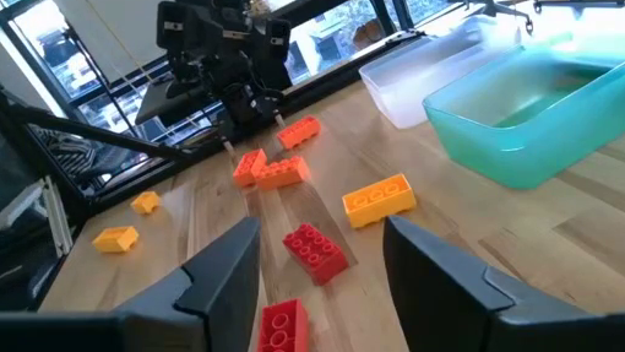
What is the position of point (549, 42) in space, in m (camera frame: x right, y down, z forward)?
(0.271, -0.153, 0.465)

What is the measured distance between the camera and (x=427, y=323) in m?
0.08

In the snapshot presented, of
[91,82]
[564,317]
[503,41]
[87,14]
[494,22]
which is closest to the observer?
[564,317]

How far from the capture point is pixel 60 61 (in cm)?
316.5

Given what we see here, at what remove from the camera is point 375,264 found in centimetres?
34.4

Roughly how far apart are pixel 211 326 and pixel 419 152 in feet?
1.42

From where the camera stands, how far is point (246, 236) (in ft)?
0.30

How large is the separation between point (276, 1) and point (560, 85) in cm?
94.7

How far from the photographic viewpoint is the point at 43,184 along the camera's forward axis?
2.215 ft

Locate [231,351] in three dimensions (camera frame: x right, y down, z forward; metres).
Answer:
(-0.015, 0.032, 0.073)

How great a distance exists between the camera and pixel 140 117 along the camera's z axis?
104.2cm

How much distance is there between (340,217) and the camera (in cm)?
41.9

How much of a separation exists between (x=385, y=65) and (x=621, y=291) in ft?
1.46

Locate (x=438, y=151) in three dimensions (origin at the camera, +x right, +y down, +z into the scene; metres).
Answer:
(0.139, -0.028, 0.453)

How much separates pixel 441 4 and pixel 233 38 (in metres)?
3.31

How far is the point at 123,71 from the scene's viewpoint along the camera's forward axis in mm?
3221

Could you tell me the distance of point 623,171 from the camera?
0.32 metres

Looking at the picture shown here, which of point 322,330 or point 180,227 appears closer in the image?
point 322,330

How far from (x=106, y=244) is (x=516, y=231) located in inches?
20.37

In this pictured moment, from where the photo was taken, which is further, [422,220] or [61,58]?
[61,58]

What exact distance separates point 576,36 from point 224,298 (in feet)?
1.77

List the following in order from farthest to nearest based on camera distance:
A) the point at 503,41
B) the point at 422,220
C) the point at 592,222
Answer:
1. the point at 503,41
2. the point at 422,220
3. the point at 592,222

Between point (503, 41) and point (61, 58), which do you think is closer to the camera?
point (503, 41)
